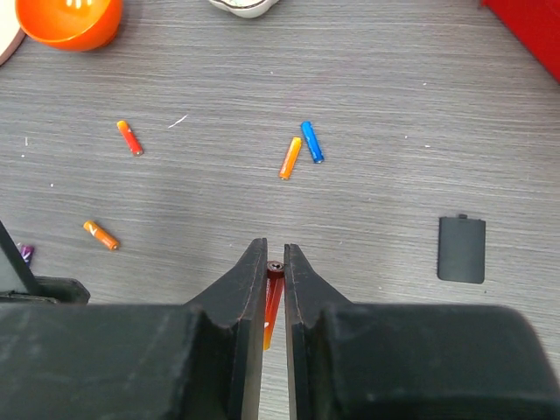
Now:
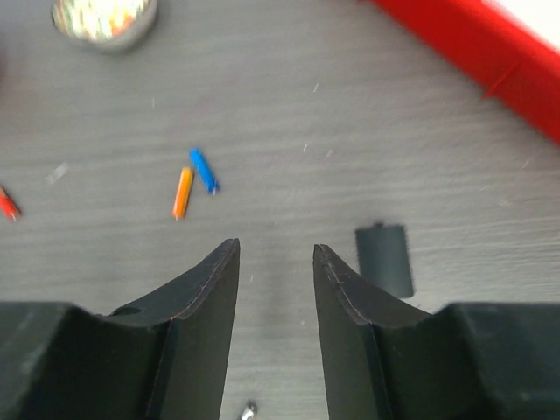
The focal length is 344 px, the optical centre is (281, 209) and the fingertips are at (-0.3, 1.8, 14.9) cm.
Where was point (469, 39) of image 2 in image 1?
out of view
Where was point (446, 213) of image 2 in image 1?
[525, 217]
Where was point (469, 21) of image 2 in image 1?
out of view
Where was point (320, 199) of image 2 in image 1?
[412, 184]
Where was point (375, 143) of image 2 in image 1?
[471, 144]
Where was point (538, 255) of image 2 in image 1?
out of view
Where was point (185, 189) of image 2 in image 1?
[294, 155]
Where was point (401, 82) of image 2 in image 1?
[505, 92]
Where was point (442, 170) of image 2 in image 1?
[528, 179]
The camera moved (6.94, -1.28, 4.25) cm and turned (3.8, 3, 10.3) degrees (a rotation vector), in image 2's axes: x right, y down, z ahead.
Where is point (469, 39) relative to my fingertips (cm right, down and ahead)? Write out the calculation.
Same point in image 1: out of view, so can't triangulate
Depth ≈ 24.7 cm
Right of the camera ≈ 13.7 cm
Down from the camera ≈ -12.4 cm
From the fingertips = (right, down, depth) - fingertips = (13.7, -12.4, 24.7) - (-0.3, 1.8, 14.9) = (14.0, -14.2, 9.8) cm
Between the fingers? no
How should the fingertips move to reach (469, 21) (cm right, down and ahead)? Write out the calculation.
Same point in image 1: out of view, so can't triangulate
Depth ≈ 23.2 cm
Right of the camera ≈ 12.9 cm
Down from the camera ≈ -12.9 cm
From the fingertips = (right, down, depth) - fingertips = (12.9, -12.9, 23.2) - (-0.3, 1.8, 14.9) = (13.2, -14.7, 8.3) cm
Between the fingers? no
